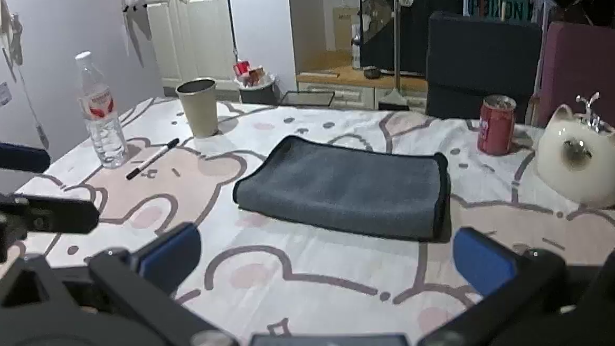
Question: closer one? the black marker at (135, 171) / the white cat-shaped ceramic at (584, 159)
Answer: the white cat-shaped ceramic

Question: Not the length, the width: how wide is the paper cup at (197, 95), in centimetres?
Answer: about 6.5 cm

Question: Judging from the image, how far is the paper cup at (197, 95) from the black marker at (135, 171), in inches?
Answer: about 7.2 in

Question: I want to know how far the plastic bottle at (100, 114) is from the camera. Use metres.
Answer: about 0.622 m

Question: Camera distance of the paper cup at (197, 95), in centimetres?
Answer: about 71.1 cm

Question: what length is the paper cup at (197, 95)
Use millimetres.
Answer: about 119 mm

